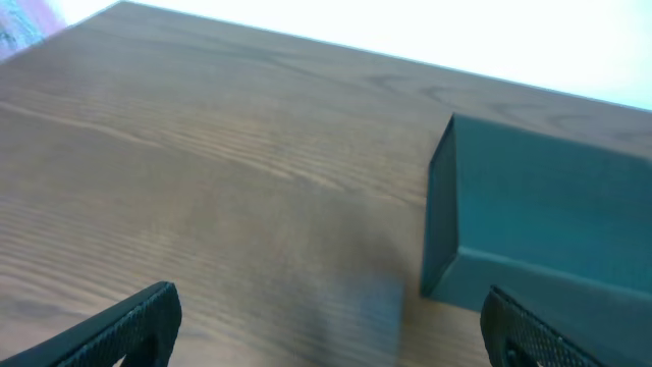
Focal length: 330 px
From the look of it, point (77, 242) is 29.6 centimeters from the camera.
Measured from the camera, the closer of point (423, 239) and point (605, 113) is point (423, 239).
Point (618, 68) and point (408, 218) differ in depth, and the closer of them is point (408, 218).
Comparing point (66, 211) and point (147, 22), the more distant object is point (147, 22).
